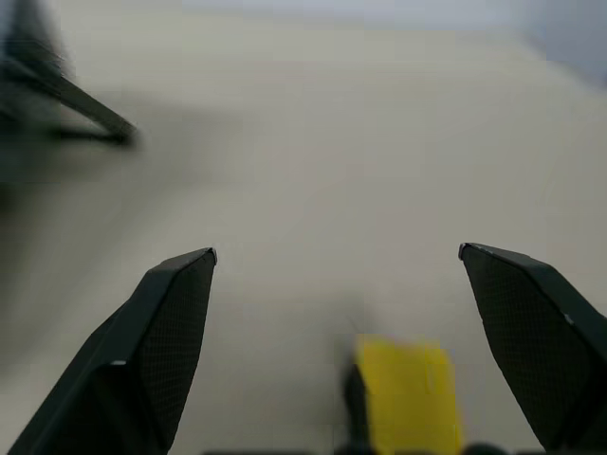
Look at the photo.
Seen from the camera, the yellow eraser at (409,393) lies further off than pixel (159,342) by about 4.5 centimetres.
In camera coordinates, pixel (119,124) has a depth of 18.7 centimetres.
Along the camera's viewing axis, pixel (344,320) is 14.9 centimetres out.
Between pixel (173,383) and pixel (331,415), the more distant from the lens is pixel (331,415).
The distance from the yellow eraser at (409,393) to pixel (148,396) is 7.9 centimetres.
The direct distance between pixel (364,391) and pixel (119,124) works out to 16.7 centimetres.
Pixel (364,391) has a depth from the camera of 11.0 centimetres.
